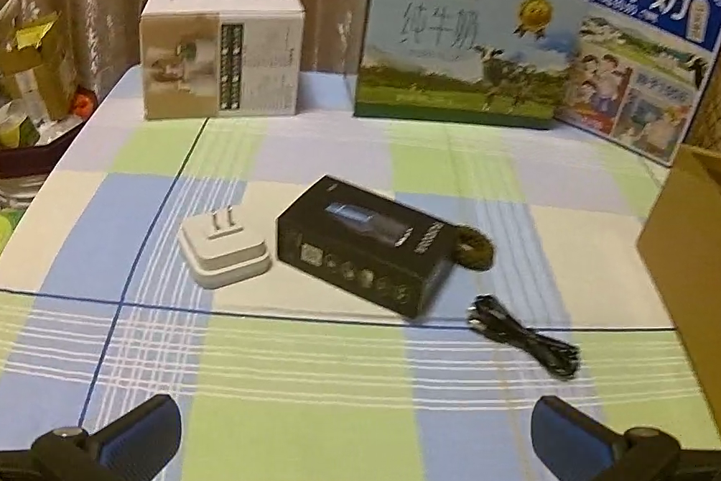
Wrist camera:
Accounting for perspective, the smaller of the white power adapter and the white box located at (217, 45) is the white power adapter.
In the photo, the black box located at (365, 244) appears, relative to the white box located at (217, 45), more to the right.
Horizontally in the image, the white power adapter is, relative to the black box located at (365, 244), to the left.
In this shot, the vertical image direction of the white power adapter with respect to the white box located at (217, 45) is down.
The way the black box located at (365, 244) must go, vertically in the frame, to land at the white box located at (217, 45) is up.
